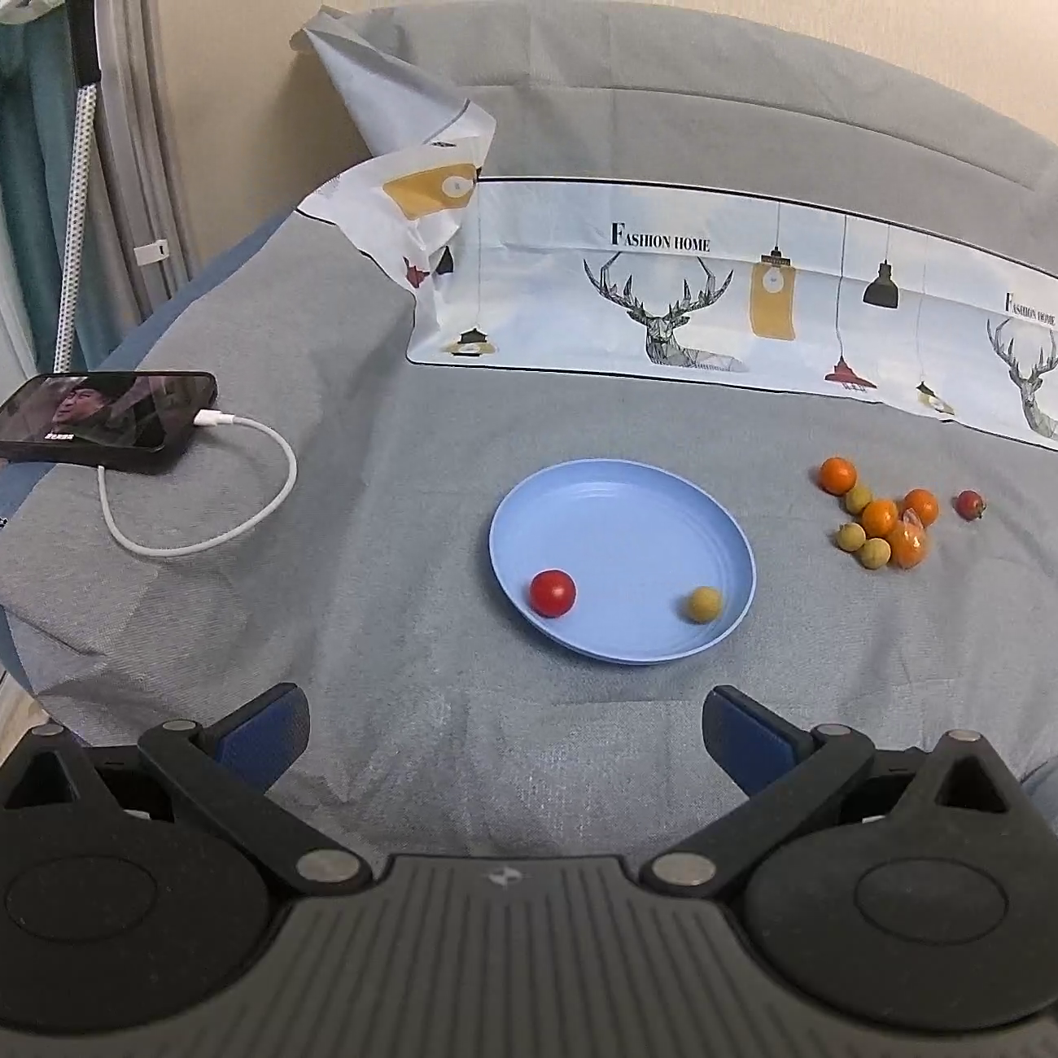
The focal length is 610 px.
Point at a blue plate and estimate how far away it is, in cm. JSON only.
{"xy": [658, 497], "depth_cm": 49.2}
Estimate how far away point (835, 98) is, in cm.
52.8
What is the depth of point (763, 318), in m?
0.707
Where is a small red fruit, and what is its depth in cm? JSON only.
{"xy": [969, 505], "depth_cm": 50.2}
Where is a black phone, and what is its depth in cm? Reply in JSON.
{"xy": [98, 420], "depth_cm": 27.8}
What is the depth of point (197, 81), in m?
0.681
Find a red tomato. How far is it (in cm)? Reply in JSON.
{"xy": [553, 592], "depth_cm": 40.3}
